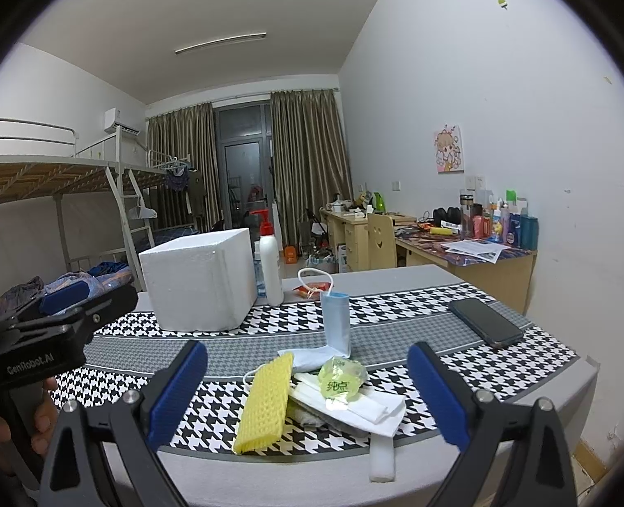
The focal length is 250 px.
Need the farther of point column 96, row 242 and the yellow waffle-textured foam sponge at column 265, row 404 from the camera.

It's point column 96, row 242.

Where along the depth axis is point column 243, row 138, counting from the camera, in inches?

148.6 inches, roughly.

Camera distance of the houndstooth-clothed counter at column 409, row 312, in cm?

That's 44.0 centimeters.

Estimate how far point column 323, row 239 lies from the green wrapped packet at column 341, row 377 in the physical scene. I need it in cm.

Roughly 315.2 centimeters.

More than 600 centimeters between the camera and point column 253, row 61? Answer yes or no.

No

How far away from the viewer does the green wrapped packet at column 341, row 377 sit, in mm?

Roughly 220 millimeters from the viewpoint.

